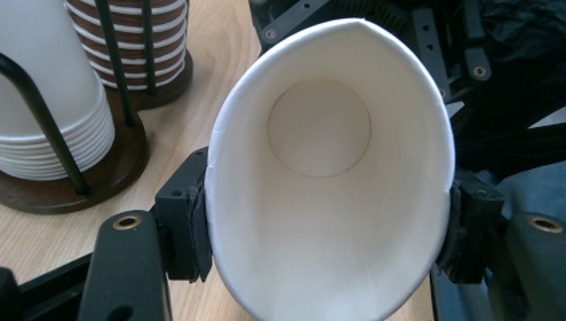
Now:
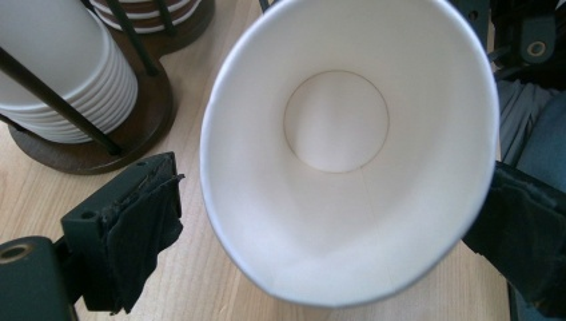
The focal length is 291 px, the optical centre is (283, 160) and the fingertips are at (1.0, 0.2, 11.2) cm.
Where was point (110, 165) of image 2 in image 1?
[75, 204]
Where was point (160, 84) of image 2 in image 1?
[136, 134]
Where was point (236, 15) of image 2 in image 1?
[210, 86]
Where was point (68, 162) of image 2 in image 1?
[29, 198]
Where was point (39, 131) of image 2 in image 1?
[9, 165]
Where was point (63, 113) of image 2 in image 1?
[55, 145]
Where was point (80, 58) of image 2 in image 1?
[78, 101]
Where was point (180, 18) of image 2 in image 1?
[163, 81]
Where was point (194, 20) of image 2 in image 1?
[173, 86]
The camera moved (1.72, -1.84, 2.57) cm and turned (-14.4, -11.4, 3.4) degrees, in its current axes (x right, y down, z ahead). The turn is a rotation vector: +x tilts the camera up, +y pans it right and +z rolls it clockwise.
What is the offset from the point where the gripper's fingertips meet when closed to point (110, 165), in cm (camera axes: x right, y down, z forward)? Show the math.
Same point in image 1: (75, 204)
Lens distortion: small
With the camera's turn undone = (75, 204) rotated by (14.4, 11.4, -3.4) degrees = (155, 139)
Parallax in x = 155 - 110 = 45 px
Pixels from centre = 155 - 283 = -128 px
Depth = (focal length · move right - pixels from centre · move ahead) / parallax = (291 · 1.72 - (-128) · 2.57) / 45 = (500.52 - (-328.96)) / 45 = 829.48 / 45 = 18.4 cm
Right of the camera = (x - centre x) · depth / focal length = (110 - 283) · 18.4 / 291 = -10.9 cm
Down from the camera = (y - centre y) · depth / focal length = (165 - 160) · 18.4 / 291 = 0.3 cm
Offset = (right, down, depth) - fingertips = (-10.9, 0.3, 18.4) - (1.0, 0.2, 11.2) = (-11.9, 0.1, 7.2) cm
Is that point where the fingertips would close? no
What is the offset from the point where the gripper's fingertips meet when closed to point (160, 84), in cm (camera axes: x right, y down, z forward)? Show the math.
Same point in image 1: (136, 134)
Lens distortion: small
With the camera's turn undone = (136, 134) rotated by (14.4, 11.4, -3.4) degrees = (194, 69)
Parallax in x = 194 - 160 = 34 px
Pixels from centre = 194 - 283 = -89 px
Depth = (focal length · move right - pixels from centre · move ahead) / parallax = (291 · 1.72 - (-89) · 2.57) / 34 = (500.52 - (-228.73)) / 34 = 729.25 / 34 = 21.4 cm
Right of the camera = (x - centre x) · depth / focal length = (160 - 283) · 21.4 / 291 = -9.0 cm
Down from the camera = (y - centre y) · depth / focal length = (84 - 160) · 21.4 / 291 = -5.6 cm
Offset = (right, down, depth) - fingertips = (-9.0, -5.6, 21.4) - (1.0, 0.2, 11.2) = (-10.0, -5.8, 10.2) cm
Is that point where the fingertips would close? no
